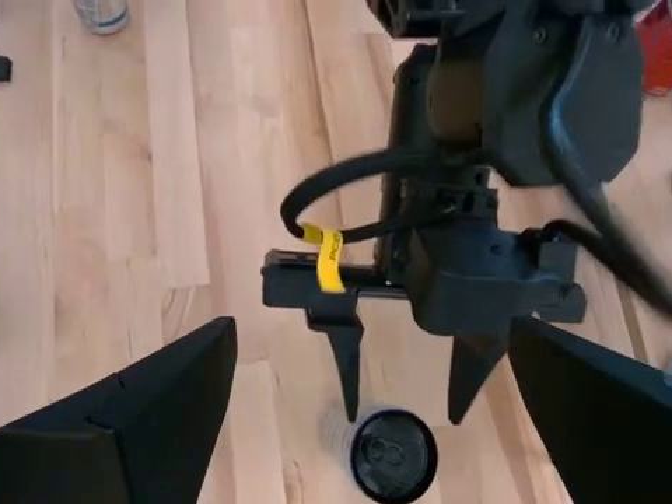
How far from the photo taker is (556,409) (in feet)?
0.289

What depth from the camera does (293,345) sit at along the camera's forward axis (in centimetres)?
42.7

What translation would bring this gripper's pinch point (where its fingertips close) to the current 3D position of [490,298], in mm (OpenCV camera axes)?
(53, 0, 77)

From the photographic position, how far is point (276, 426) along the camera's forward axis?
1.329ft

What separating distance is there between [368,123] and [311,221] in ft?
0.441

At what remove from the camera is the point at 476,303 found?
0.186m

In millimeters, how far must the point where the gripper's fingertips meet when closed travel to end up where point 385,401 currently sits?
342

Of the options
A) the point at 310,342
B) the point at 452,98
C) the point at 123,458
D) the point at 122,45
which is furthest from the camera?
the point at 122,45

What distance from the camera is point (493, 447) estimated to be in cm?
43.1

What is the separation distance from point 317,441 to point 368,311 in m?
0.129

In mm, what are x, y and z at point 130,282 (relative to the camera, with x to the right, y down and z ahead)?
(-190, 28, 419)

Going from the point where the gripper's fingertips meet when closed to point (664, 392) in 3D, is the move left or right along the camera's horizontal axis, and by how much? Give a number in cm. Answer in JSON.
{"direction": "right", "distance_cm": 3.9}

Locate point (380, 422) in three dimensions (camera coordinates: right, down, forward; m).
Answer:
(0.027, 0.103, 0.274)

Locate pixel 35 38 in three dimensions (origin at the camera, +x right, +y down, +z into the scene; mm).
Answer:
(-314, -223, 469)

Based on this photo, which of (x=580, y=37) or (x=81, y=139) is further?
(x=81, y=139)

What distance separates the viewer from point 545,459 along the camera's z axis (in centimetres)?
43.6

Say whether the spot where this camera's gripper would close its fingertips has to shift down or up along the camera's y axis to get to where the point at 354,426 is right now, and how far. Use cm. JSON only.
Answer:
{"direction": "down", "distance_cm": 8.6}

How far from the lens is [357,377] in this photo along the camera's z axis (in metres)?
0.258

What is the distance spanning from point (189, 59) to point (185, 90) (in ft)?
0.128

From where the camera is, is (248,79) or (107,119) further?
(248,79)

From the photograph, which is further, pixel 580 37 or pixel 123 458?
pixel 580 37

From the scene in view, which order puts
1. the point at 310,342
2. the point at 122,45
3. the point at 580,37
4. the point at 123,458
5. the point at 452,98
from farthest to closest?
the point at 122,45 → the point at 310,342 → the point at 452,98 → the point at 580,37 → the point at 123,458

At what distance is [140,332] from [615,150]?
386 mm

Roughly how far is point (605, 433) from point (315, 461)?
0.369 m

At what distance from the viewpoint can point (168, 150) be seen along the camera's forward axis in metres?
0.459

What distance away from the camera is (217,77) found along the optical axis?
0.490m

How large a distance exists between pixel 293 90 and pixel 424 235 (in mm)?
355
